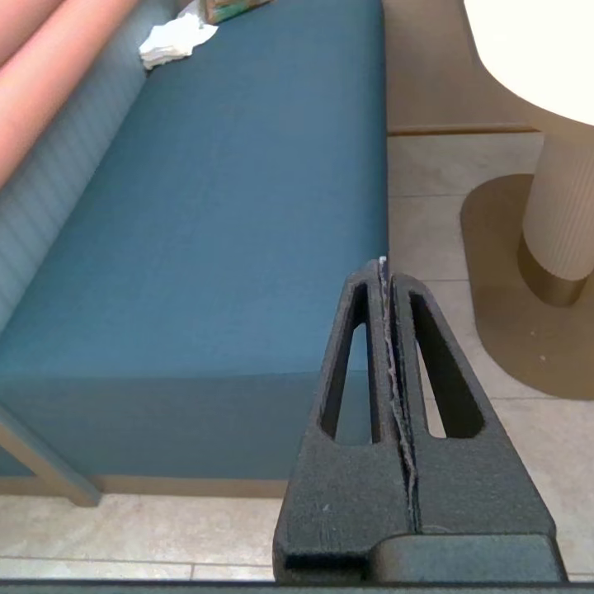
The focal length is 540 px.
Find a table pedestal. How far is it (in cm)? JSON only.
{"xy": [564, 316], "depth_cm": 114.4}
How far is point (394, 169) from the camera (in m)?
1.511
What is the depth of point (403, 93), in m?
1.545
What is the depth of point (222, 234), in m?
0.766
